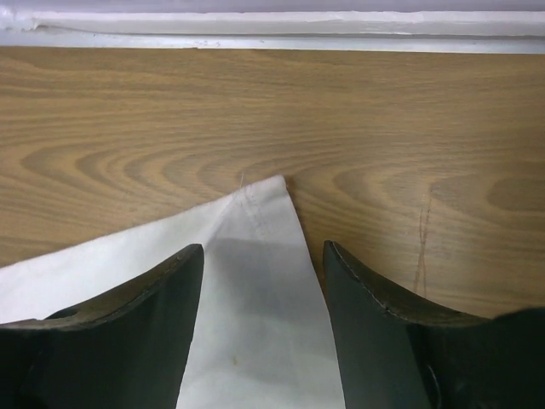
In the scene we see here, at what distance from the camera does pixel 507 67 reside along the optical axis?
5.60 inches

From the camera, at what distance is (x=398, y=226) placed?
150 mm

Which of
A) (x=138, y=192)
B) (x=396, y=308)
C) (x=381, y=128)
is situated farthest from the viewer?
(x=138, y=192)

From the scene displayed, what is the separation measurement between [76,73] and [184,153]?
78 mm

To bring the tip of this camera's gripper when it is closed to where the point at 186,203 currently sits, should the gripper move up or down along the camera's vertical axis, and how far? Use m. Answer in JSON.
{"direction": "up", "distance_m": 0.021}

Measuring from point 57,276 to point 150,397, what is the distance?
0.13 metres

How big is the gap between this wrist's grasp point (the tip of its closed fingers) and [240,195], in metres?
0.03

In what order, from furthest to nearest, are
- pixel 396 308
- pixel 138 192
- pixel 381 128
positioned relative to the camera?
pixel 138 192
pixel 381 128
pixel 396 308

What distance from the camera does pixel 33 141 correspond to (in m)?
0.19

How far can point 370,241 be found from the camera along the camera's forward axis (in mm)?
153

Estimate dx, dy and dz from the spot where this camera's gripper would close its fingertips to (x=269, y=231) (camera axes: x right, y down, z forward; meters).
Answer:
(0.003, -0.008, 0.012)

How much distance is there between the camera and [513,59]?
0.465 feet

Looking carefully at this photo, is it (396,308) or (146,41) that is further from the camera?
(146,41)

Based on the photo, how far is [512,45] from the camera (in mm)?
142

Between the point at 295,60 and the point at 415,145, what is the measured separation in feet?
0.22

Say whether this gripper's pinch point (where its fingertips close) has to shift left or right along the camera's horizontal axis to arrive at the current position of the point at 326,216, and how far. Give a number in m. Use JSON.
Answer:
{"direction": "right", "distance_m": 0.029}

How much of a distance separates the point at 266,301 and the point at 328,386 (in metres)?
0.05

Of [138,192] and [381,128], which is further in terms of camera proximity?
[138,192]

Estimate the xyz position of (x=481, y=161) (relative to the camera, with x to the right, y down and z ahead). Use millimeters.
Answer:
(90, -20, 144)

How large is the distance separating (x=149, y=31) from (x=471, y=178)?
0.566ft

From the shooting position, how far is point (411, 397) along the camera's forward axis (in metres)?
0.06

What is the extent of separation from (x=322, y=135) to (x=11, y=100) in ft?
0.58

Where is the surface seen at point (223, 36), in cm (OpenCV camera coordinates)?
(-2.5, -8.5, 16.7)

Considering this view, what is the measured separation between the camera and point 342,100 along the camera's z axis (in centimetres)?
15.5

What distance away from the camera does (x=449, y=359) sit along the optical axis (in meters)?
0.05

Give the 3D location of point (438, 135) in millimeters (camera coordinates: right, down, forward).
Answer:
(72, -31, 147)

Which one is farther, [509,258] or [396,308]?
[509,258]
